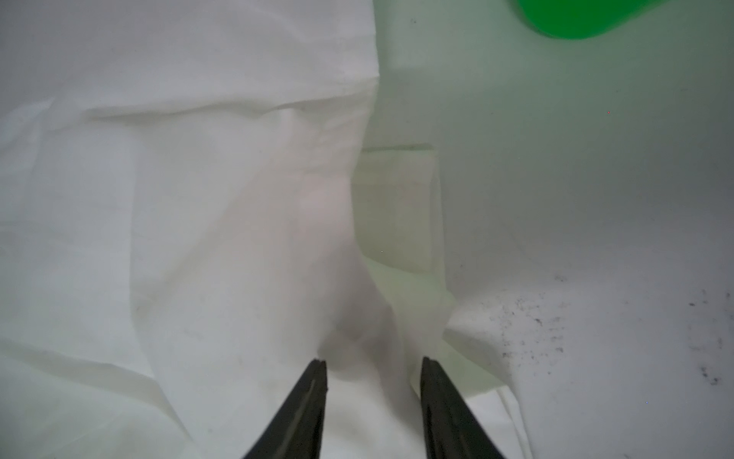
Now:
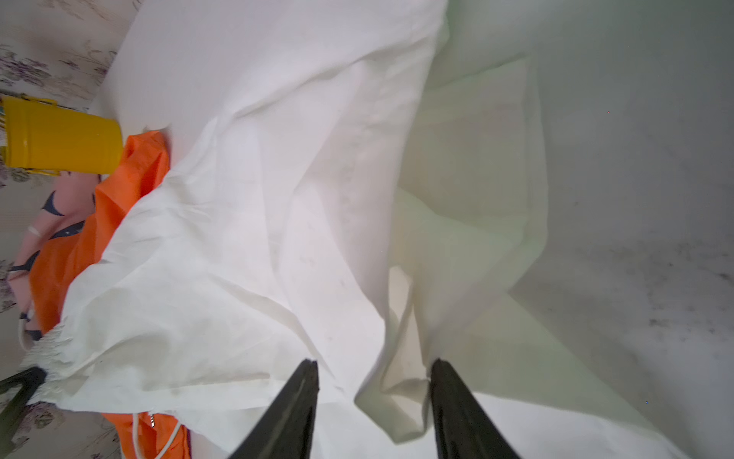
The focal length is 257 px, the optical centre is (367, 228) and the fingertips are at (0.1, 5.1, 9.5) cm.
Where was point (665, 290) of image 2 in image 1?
[510, 331]
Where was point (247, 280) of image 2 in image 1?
[75, 343]
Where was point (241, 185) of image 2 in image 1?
[90, 208]
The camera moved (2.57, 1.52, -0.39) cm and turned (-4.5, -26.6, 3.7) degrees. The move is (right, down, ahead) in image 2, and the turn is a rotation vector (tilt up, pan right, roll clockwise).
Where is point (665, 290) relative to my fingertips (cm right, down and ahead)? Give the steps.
Match in image 1: (510, 331)
Lens distortion: small
With the camera's turn undone = (510, 331) rotated by (4.5, 26.6, -3.7) degrees = (743, 338)
Parallax in x = 743 - 665 = 78 px
Pixels from centre = 743 - 367 = 376 px
Depth = (focal length × move right - pixels from centre × move ahead) / parallax = (257 × 2.57 - 376 × (-0.39)) / 78 = (660.49 - (-146.64)) / 78 = 807.13 / 78 = 10.3 cm
Right of the camera ≈ 12.0 cm
Down from the camera ≈ 2.3 cm
Offset = (right, down, depth) - fingertips = (12.0, 2.3, 10.3) - (0.1, 5.1, 9.5) = (11.9, -2.8, 0.8) cm
Between the fingers? no
